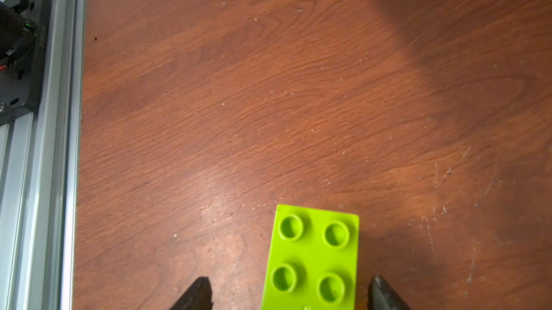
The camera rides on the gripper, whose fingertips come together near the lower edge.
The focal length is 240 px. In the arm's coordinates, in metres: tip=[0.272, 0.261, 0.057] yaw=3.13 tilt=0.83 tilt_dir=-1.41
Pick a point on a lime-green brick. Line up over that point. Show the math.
Lime-green brick: at (311, 278)
Spot straight below the gripper: (292, 291)
Gap right in the image ≈ 0.010 m
Gap up in the image ≈ 0.006 m
Image right, in the arm's axes = (cos(yaw), sin(yaw)) = (cos(3.13), sin(3.13)) = (-1.000, 0.012)
Image up, in the arm's axes = (-sin(yaw), cos(yaw)) = (-0.012, -1.000)
Move = gap right × image right + gap up × image up = 0.010 × (-1.000, 0.012) + 0.006 × (-0.012, -1.000) = (-0.010, -0.006) m
Target = tip + move = (0.272, 0.261) + (-0.010, -0.006) = (0.262, 0.255) m
Length of the move = √((-0.010)² + (-0.006)²) = 0.012 m
Lined up before the move (within 0.02 m)? 0.012 < 0.02, so yes
